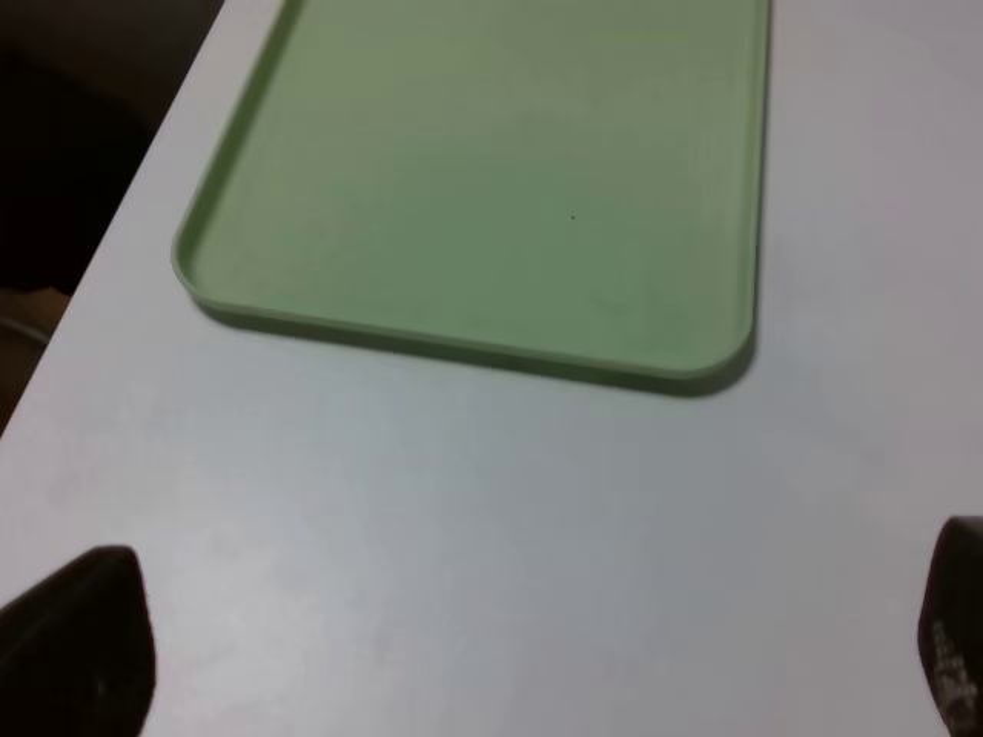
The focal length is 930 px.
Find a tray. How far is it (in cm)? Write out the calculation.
Position in the image: (507, 185)
Endpoints: (207, 172), (759, 199)
Size in pixels = √((759 - 207)² + (199 - 172)²) = 553 px
Real size ≈ 24.1 cm
Depth = focal length · real size / size in pixels = 930 · 24.1 / 553 = 40.5 cm
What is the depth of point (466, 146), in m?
0.425
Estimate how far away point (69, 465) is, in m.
0.354
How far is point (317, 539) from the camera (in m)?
0.338
